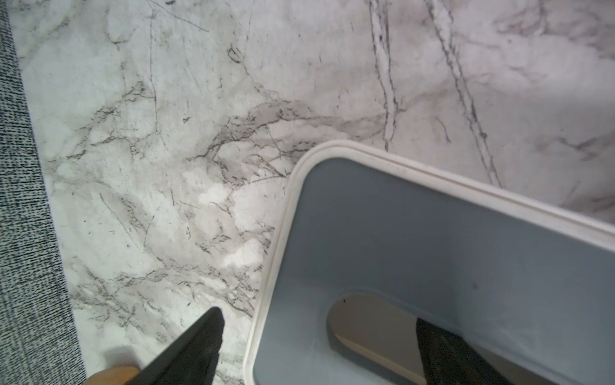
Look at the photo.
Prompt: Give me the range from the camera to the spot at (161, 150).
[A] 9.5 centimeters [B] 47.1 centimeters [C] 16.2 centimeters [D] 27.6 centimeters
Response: [C]

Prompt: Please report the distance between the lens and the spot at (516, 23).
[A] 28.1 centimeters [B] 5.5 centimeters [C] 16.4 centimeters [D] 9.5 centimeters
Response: [D]

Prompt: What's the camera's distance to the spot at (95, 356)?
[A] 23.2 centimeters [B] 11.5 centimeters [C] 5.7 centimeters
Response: [A]

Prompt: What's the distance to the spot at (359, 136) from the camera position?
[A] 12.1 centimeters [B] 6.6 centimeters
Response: [A]

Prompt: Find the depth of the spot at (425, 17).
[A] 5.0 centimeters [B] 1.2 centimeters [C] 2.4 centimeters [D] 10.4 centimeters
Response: [D]

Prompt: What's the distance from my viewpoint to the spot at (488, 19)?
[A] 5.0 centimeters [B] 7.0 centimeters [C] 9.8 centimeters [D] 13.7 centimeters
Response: [C]

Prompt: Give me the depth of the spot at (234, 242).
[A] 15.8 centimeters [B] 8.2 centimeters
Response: [A]

